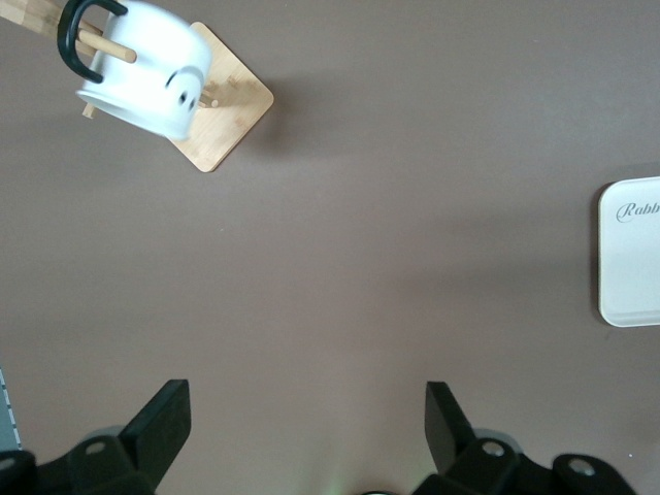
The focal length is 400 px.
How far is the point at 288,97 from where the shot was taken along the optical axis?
0.595m

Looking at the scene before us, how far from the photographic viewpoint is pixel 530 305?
0.617m

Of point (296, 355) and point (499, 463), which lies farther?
point (296, 355)

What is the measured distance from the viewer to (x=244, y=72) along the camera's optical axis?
0.585m

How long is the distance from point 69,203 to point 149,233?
0.142m

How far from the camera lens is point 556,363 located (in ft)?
2.062

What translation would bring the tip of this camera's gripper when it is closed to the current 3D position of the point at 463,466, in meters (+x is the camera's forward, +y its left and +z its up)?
(-0.067, -0.042, 0.009)

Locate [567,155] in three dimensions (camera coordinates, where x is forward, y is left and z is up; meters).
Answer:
(0.576, -0.340, 0.140)

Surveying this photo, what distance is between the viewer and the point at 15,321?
69.7cm

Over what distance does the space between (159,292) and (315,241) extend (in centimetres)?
27.7

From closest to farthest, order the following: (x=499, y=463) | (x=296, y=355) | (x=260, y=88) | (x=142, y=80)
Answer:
1. (x=499, y=463)
2. (x=142, y=80)
3. (x=260, y=88)
4. (x=296, y=355)

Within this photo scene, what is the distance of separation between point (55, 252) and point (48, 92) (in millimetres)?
257

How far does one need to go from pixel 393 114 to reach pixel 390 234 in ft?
0.582

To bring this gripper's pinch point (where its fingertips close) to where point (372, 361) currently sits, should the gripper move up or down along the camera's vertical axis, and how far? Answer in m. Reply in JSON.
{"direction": "down", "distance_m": 0.117}

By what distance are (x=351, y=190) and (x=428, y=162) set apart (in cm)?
12.2

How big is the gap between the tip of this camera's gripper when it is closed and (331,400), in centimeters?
54.2

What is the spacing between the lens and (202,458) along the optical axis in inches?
28.01

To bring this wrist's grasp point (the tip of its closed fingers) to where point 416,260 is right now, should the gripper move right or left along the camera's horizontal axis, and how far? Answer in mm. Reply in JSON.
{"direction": "right", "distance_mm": 139}

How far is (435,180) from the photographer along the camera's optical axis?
23.53 inches

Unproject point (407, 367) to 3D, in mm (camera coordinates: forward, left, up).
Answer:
(650, -121, -189)

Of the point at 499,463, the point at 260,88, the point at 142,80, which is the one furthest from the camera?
the point at 260,88

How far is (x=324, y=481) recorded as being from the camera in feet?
2.293

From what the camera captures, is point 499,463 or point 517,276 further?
point 517,276

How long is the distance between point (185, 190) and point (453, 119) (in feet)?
1.392

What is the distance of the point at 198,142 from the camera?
1.992ft

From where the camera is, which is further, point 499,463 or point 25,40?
point 25,40

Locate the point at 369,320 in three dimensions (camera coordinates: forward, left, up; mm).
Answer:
(642, -58, -110)
